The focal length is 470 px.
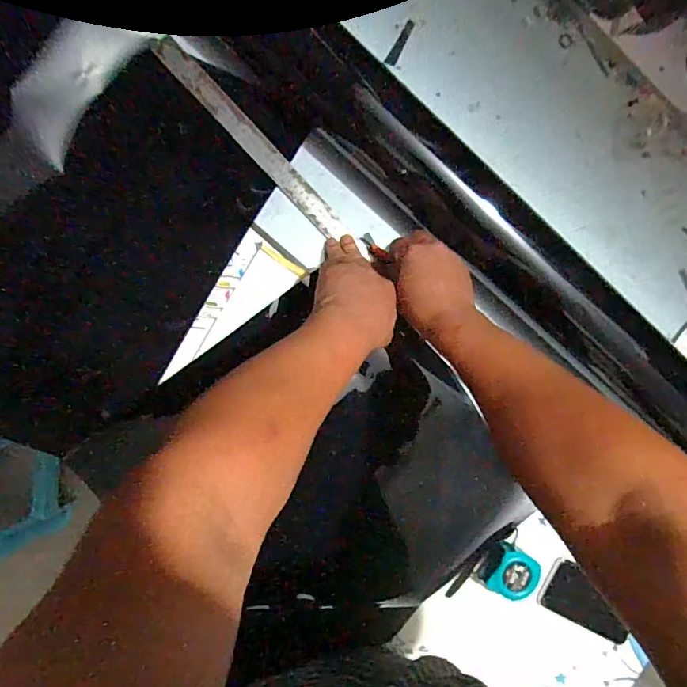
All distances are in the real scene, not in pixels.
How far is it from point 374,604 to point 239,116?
62.1 cm

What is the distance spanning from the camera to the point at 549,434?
35.0 cm

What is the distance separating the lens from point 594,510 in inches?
12.36

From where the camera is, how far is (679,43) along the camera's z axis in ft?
2.088

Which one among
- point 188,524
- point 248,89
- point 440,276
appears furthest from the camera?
point 248,89

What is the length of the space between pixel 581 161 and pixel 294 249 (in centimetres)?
42.2

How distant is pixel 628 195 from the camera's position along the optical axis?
66.4 cm

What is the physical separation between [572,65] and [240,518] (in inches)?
27.97

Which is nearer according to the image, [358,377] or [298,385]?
[298,385]

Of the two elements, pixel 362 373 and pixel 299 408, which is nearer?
pixel 299 408

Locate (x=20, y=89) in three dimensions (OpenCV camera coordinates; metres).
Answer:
(-0.344, -0.270, 0.498)

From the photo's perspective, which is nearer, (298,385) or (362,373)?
(298,385)

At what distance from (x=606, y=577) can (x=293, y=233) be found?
18.14 inches

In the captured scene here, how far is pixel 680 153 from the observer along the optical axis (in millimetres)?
673

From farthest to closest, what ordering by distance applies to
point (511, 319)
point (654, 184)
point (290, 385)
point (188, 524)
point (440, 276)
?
point (654, 184)
point (511, 319)
point (440, 276)
point (290, 385)
point (188, 524)

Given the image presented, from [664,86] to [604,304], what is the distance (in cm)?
34.5

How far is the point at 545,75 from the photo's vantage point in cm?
63.6

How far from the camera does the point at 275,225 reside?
574 mm

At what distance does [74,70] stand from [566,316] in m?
0.632

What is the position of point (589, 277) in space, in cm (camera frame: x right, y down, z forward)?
(30.2, -8.1, 57.5)

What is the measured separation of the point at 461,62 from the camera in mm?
614

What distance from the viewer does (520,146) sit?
0.637m

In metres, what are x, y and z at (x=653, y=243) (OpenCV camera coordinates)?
(0.444, -0.143, 0.671)
